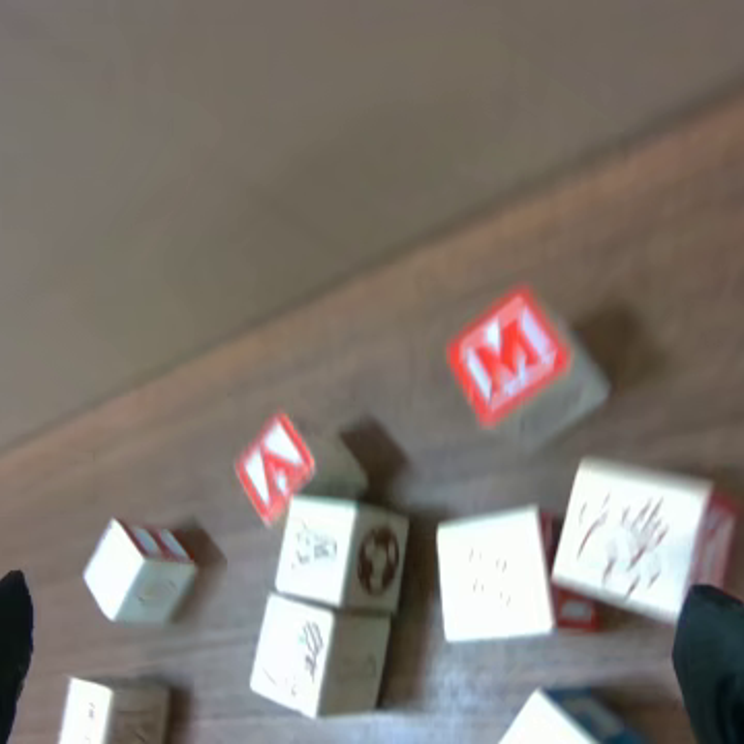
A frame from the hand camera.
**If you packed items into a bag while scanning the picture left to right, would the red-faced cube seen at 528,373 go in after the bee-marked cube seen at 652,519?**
no

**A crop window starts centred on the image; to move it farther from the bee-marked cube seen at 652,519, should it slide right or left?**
left

